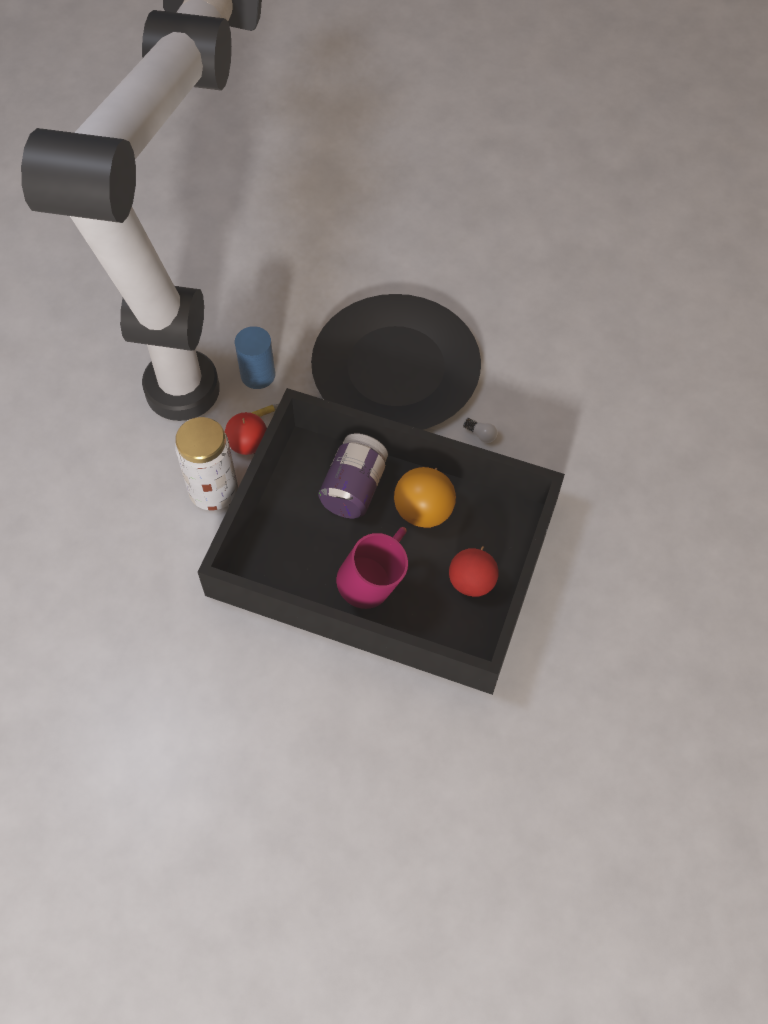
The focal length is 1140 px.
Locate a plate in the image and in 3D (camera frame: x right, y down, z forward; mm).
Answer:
(397, 360), at (20, -225, 1694)

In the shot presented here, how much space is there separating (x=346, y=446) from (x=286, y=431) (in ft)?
0.34

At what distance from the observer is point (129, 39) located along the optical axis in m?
2.02

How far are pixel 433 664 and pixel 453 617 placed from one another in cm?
8.9

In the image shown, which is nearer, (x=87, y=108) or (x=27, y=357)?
(x=27, y=357)

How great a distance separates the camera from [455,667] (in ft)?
4.65

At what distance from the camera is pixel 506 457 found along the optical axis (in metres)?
1.53

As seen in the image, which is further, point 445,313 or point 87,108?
point 87,108

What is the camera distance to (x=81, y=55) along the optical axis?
78.84 inches

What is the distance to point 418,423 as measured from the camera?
1.63 metres

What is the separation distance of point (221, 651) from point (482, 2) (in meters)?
1.31

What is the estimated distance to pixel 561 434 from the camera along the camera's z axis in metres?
1.64

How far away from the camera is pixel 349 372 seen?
66.27 inches

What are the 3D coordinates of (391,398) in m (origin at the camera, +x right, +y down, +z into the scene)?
(0.011, -0.165, 1.662)

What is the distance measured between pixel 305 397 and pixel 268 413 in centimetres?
9.4

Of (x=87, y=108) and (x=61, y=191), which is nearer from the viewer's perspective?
(x=61, y=191)

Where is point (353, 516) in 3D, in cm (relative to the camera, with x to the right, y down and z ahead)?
(-4.1, 0.6, 155.1)

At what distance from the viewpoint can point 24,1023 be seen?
127.1cm

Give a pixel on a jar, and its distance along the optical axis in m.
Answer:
(206,463), 1.469 m
